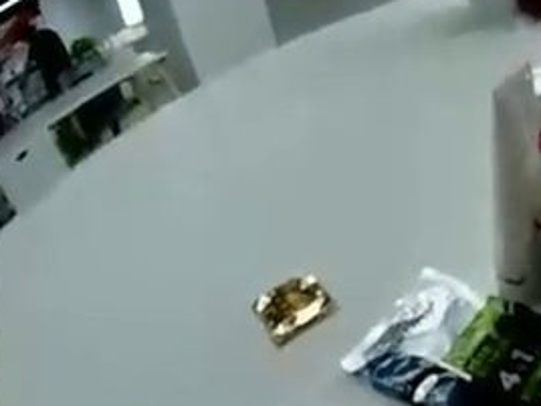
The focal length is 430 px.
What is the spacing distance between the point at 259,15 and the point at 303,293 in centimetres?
286.7

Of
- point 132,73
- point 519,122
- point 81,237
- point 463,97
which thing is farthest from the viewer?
point 132,73

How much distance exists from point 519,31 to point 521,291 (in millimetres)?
810

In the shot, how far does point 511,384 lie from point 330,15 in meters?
3.244

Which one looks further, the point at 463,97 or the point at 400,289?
the point at 463,97

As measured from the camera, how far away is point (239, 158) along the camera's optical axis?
67.7 cm

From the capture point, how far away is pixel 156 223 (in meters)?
0.606

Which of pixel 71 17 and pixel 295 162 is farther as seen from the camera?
pixel 71 17

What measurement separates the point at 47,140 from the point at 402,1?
72.63 inches

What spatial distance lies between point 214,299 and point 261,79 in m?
0.728

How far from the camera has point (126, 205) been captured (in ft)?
2.314

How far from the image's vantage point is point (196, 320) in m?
0.410

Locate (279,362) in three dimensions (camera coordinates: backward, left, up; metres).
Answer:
(-0.332, -0.004, -0.129)

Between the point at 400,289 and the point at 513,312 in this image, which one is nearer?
the point at 513,312

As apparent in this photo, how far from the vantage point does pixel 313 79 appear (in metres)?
0.893

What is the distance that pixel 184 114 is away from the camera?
102.2cm

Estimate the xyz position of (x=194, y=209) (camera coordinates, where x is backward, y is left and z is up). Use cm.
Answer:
(-59.4, 10.7, -0.7)

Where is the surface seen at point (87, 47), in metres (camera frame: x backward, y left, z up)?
(-4.686, 2.338, 1.891)

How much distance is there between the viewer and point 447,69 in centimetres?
71.7

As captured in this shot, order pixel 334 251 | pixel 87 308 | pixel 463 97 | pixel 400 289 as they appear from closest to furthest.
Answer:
1. pixel 400 289
2. pixel 334 251
3. pixel 87 308
4. pixel 463 97

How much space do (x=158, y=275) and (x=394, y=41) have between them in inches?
31.26

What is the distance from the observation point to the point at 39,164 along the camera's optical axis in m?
2.058

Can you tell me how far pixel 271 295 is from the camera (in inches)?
15.62
